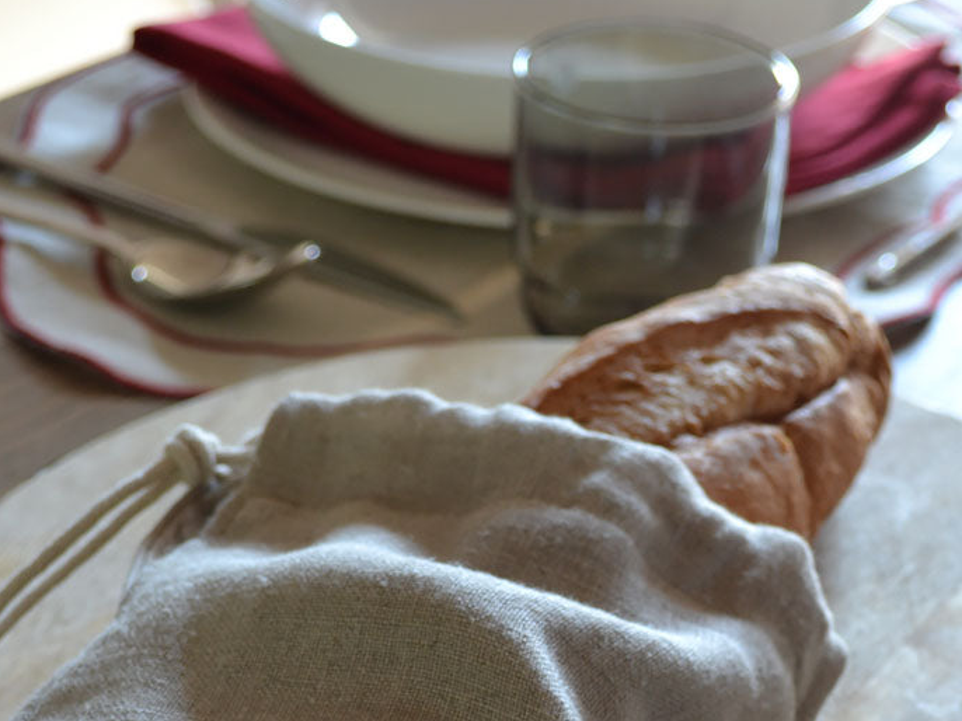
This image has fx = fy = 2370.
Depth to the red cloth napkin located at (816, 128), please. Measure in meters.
0.814 m
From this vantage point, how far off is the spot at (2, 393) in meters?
0.716 m
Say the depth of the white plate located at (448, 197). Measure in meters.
0.787 m
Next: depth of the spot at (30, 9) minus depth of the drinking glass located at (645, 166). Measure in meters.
0.385 m
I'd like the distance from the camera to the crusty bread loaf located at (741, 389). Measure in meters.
0.605 m
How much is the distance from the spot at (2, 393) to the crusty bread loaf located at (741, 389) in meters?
0.240 m
